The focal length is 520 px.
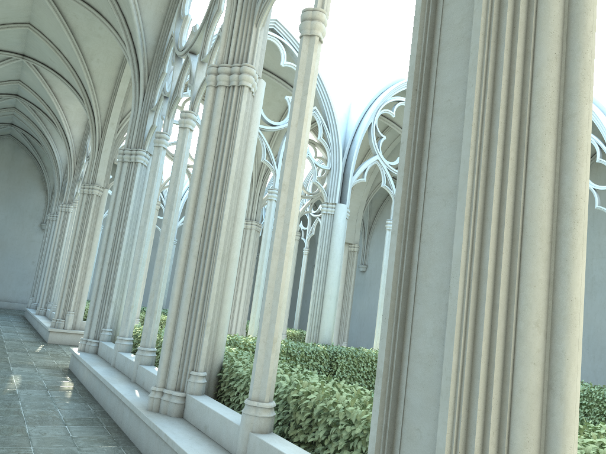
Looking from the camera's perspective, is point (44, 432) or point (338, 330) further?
point (338, 330)

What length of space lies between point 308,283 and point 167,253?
21.1 m

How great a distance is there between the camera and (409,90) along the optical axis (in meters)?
2.66

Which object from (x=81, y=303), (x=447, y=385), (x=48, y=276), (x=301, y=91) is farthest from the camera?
(x=48, y=276)

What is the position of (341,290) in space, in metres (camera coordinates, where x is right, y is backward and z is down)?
(1.30, -17.56, 2.13)

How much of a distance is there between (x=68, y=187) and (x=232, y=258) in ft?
46.6

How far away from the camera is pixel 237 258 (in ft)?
18.8

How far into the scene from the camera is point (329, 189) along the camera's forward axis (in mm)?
12001

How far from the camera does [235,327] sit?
1539 cm

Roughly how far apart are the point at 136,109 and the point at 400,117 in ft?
24.9

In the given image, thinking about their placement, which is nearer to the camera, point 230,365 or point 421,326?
point 421,326

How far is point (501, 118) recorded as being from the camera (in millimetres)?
2224

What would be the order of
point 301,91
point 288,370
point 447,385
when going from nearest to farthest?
point 447,385
point 301,91
point 288,370

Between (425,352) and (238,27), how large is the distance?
15.6 ft

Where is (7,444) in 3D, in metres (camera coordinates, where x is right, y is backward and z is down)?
(-2.65, -4.70, 1.95)

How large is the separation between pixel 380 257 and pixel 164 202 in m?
9.88

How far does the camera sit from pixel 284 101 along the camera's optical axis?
1520 cm

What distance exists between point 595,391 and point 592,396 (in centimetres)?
12

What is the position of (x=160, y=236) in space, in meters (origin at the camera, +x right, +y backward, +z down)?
(-1.92, -7.06, 0.13)

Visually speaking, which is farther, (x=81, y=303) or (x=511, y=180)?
(x=81, y=303)

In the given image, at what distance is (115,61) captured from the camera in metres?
13.2

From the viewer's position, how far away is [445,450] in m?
2.02

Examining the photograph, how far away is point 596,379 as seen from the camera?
46.7 ft
